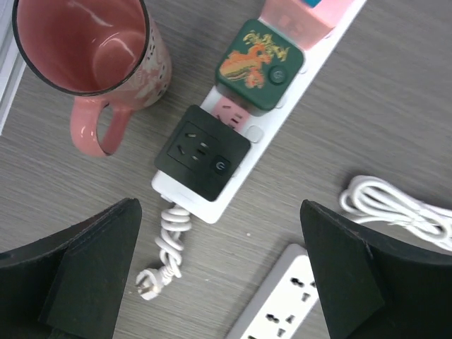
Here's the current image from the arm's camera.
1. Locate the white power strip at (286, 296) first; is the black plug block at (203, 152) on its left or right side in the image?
Left
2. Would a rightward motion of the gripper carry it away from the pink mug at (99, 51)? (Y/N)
Y
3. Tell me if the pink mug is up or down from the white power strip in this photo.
Up
